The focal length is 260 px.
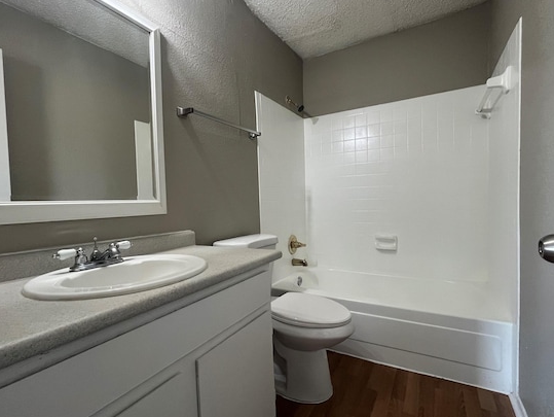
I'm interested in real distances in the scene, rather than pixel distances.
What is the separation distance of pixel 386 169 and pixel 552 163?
136 cm

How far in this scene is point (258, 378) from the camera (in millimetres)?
1028

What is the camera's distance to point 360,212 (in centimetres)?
237

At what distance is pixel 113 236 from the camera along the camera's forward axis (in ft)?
3.60

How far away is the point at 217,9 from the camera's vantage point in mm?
1628

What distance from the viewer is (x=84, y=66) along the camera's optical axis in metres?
1.06

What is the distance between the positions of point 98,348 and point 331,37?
253cm

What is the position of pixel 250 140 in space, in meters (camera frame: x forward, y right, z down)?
(1.89, -0.19, -0.49)

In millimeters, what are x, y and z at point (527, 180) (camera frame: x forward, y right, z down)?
(1127, 1123, -122)

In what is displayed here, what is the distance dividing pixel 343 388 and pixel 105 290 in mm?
1403

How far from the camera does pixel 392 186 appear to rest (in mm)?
2226

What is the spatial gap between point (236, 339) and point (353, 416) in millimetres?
836

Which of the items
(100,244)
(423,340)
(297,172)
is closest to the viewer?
(100,244)

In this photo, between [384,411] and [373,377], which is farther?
[373,377]

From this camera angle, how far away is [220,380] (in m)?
0.85

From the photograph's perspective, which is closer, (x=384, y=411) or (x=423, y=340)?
(x=384, y=411)

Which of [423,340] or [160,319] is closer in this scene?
[160,319]

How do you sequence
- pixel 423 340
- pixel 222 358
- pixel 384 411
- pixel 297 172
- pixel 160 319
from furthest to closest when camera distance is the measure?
1. pixel 297 172
2. pixel 423 340
3. pixel 384 411
4. pixel 222 358
5. pixel 160 319

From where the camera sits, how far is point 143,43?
1.23 m

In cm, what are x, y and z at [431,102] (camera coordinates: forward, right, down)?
(206, 124, -85)

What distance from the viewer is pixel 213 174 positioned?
62.6 inches

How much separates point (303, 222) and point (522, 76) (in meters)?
1.81

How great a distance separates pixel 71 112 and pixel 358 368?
198cm
